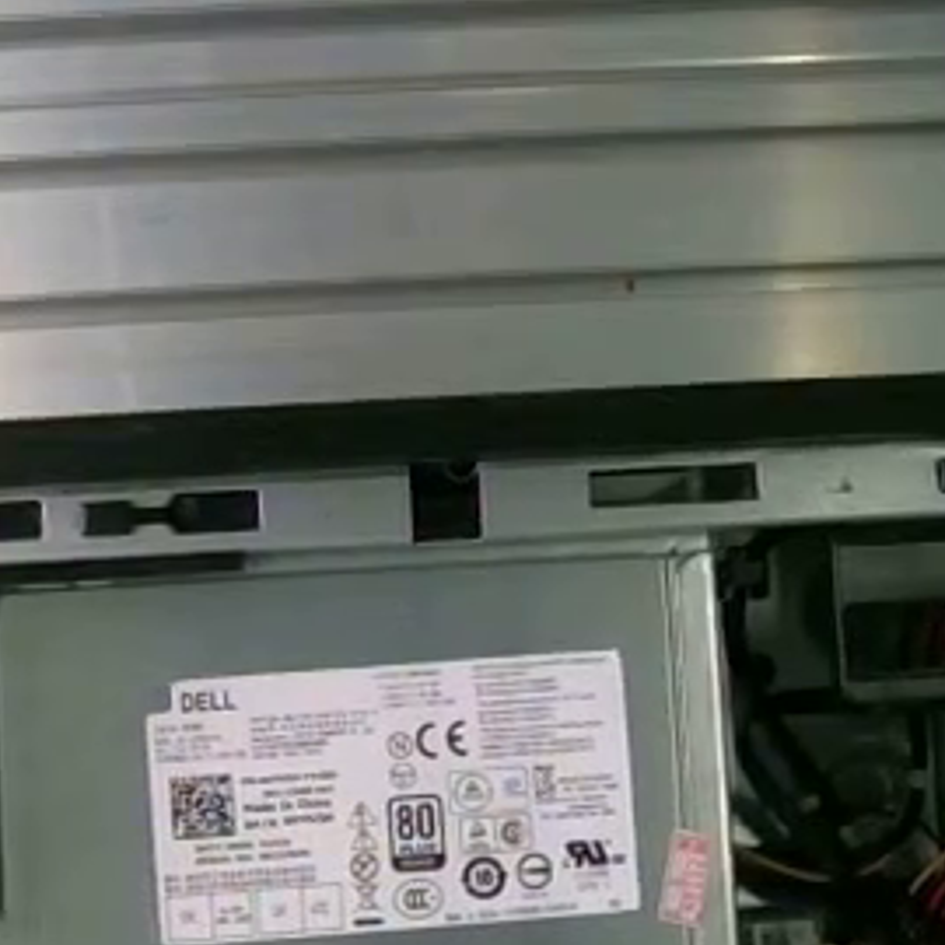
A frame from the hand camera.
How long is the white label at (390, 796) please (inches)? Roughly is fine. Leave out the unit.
3
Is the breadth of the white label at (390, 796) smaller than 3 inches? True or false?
true
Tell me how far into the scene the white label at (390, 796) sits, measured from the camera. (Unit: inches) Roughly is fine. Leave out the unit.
9
